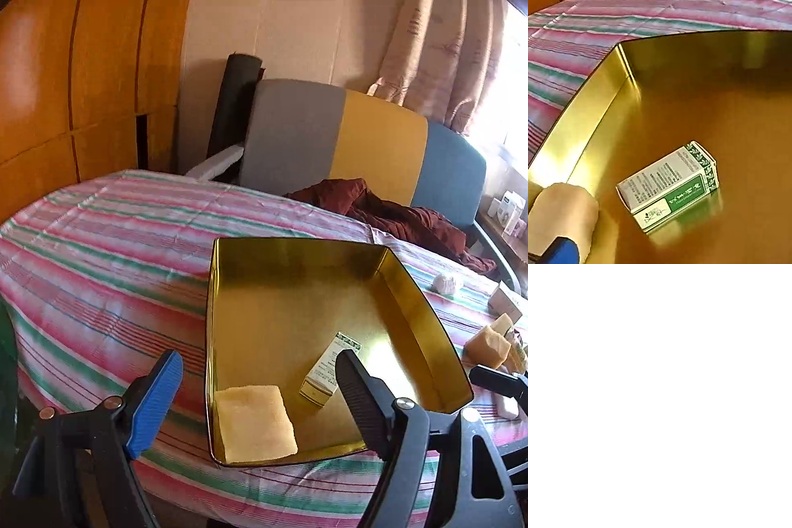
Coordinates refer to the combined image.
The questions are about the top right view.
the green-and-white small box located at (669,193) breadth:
1.7 inches
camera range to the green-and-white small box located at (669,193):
8.3 inches
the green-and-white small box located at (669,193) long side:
2.8 inches
